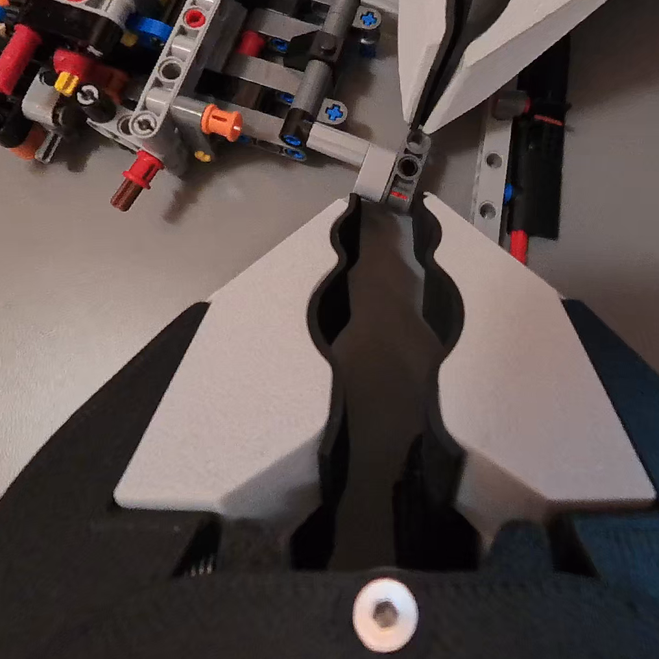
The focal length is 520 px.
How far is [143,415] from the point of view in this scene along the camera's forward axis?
0.079 m

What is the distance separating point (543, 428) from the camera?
0.071 metres

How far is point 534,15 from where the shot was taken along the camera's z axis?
102 millimetres

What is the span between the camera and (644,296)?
148 millimetres

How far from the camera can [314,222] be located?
0.380 feet

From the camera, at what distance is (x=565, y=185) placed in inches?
5.95

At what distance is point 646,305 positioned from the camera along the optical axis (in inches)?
5.81

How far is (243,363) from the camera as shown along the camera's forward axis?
0.280ft

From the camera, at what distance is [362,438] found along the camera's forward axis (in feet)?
0.484
